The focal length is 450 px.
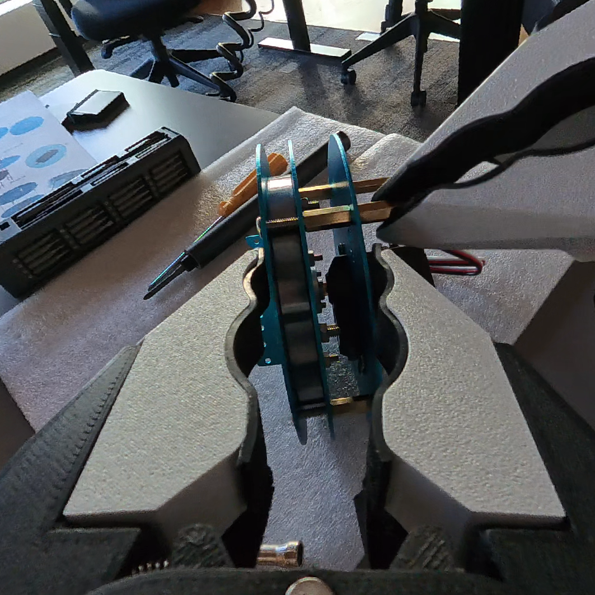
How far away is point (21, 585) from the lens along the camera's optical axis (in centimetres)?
5.9

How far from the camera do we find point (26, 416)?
0.265 meters

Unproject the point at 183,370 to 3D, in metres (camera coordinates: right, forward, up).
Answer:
(-0.021, 0.089, -0.014)

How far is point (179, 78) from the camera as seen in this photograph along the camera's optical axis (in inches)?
90.73

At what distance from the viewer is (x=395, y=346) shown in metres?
0.097

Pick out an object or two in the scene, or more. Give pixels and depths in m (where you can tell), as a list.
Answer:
- white textured foam mat (89, 330): 0.295 m
- orange handle (249, 184)

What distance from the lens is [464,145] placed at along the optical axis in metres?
0.128

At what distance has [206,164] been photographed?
39.8 centimetres

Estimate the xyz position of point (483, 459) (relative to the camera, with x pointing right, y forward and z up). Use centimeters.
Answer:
(2.9, 6.9, -2.5)

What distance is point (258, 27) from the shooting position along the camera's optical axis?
2.556m

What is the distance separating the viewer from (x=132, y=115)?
50.4 centimetres
